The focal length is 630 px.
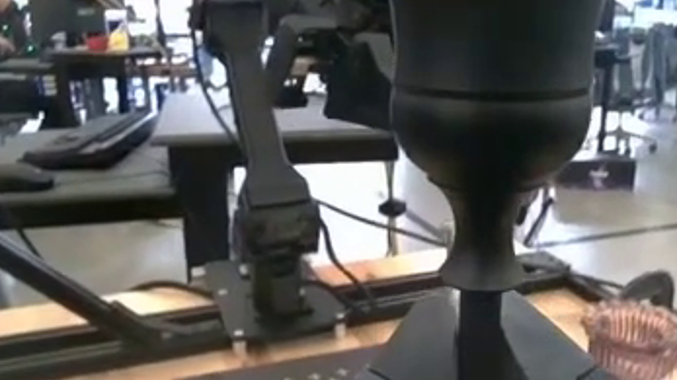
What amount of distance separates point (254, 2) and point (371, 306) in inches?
14.53

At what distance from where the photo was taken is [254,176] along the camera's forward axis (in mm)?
649

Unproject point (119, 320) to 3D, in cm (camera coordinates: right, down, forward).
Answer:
(-21.1, 12.9, 63.5)

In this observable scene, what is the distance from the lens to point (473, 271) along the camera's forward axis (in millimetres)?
86

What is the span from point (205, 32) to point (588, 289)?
0.544 metres

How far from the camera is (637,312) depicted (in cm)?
23.1

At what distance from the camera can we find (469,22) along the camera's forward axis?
77 millimetres

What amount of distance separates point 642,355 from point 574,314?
1.791 ft

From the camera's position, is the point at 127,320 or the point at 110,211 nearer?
the point at 127,320

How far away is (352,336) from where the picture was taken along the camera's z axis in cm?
68.3

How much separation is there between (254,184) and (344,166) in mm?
615

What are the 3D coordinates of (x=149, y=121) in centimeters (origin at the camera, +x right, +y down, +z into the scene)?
(-40.8, -14.7, 143.1)

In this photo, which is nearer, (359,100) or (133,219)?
(359,100)

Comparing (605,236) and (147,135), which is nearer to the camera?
(147,135)

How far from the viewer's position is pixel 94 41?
3.924m

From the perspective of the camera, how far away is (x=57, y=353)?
0.636 metres

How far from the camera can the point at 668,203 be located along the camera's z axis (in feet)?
12.902

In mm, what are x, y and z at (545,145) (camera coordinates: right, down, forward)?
(27, -6, 80)

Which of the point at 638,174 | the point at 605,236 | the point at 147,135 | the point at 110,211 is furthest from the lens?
the point at 638,174

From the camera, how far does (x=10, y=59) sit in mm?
4308

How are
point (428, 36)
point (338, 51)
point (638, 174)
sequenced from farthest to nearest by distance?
point (638, 174) > point (338, 51) > point (428, 36)

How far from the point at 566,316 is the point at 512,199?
699 mm

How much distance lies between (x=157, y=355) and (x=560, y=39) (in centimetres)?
63.3
